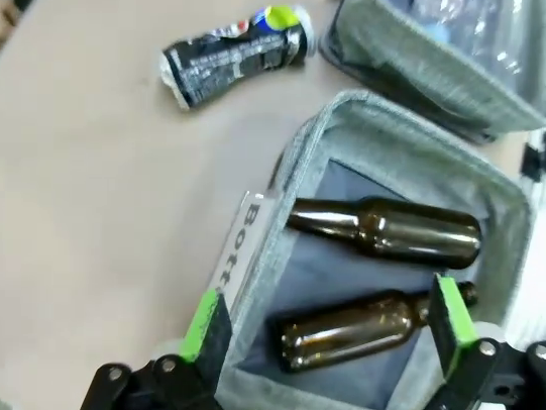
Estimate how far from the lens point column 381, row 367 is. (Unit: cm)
The depth is 32.8 centimeters.
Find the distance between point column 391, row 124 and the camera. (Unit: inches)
Depth: 11.0 inches.
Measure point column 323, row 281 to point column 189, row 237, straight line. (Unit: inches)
That's roughly 5.0 inches.
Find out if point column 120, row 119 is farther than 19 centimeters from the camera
yes
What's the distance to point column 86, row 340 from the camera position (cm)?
Its depth is about 30.2 centimeters.
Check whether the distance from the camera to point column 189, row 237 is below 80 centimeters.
yes
